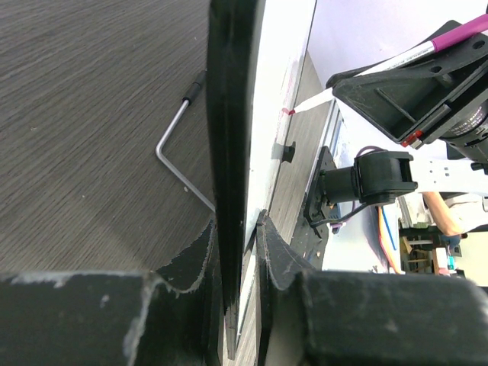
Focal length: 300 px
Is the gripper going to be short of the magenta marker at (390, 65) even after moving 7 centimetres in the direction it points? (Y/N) Y
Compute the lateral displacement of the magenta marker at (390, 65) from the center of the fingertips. Right 126 millimetres
